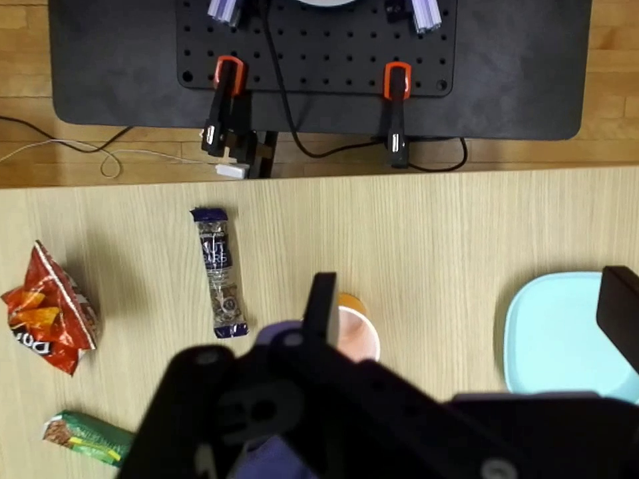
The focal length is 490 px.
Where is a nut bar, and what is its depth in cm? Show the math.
Position in the image: (217, 273)
Edge pixels: (207, 207), (233, 337)
Span in pixels = √((233 − 207)² + (337 − 207)²) = 133 px
Physical span ≈ 16.3 cm
Distance from the camera = focal length × physical span / span in pixels = 490 × 16.3 / 133 = 60.1 cm
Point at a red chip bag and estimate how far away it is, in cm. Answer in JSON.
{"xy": [54, 309], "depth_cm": 54.0}
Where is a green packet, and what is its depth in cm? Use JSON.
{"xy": [91, 435], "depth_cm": 60.9}
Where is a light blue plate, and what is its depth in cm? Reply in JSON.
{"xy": [554, 332], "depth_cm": 61.6}
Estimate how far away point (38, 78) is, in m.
1.282
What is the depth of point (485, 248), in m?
0.604
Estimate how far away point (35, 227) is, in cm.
60.0
